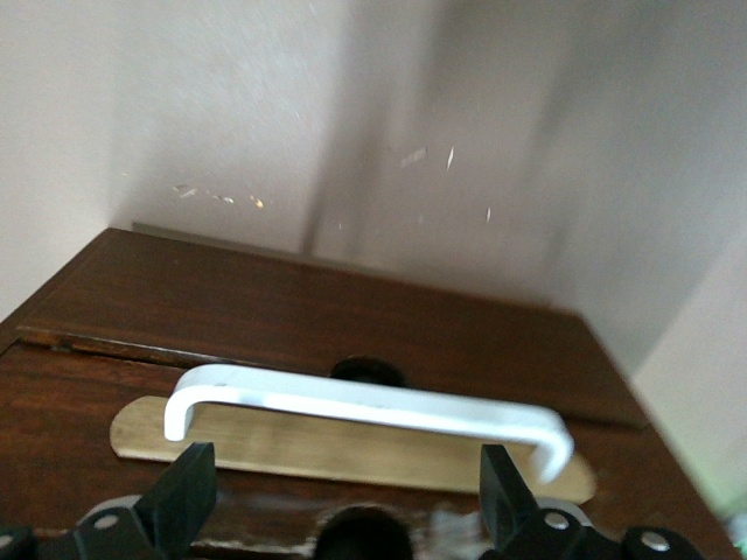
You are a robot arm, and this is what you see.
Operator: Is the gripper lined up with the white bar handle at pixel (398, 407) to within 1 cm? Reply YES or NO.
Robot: NO
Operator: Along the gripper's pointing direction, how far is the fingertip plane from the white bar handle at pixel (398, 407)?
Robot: About 1.1 cm along the axis.
